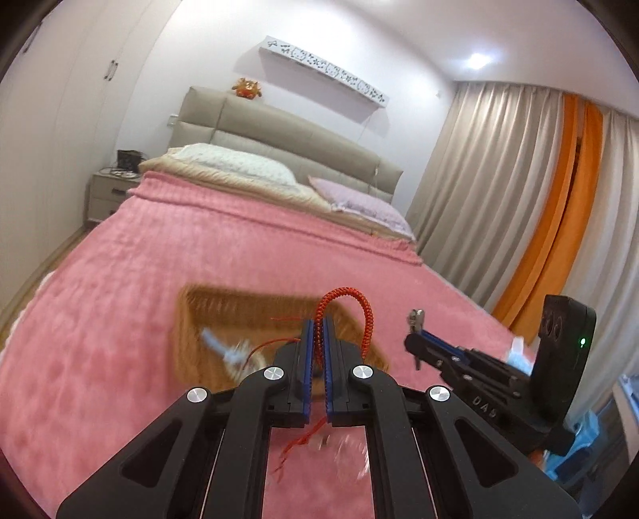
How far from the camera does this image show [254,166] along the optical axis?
115.7 centimetres

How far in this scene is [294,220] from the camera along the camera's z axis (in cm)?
113.4

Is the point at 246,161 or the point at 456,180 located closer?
the point at 246,161

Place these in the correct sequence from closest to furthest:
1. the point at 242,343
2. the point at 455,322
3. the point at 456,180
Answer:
the point at 242,343
the point at 455,322
the point at 456,180

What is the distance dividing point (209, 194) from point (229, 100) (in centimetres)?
90.3

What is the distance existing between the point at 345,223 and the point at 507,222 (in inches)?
53.21

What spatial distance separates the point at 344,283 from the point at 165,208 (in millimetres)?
648

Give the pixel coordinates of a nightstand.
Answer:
(108, 192)

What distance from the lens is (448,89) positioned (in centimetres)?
197.7

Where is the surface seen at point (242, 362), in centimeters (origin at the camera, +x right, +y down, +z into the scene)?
(-9.7, 12.3, 28.2)

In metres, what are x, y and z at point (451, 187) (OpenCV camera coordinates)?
(1.269, -0.739, 2.055)

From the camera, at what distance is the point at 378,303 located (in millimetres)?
686

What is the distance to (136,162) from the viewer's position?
1274mm

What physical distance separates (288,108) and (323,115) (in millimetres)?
298

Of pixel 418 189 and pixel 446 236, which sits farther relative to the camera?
pixel 418 189

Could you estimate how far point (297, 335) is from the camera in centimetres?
40.8

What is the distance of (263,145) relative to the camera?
1538 millimetres

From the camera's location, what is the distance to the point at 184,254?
50.7cm

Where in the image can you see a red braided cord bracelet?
(346, 308)
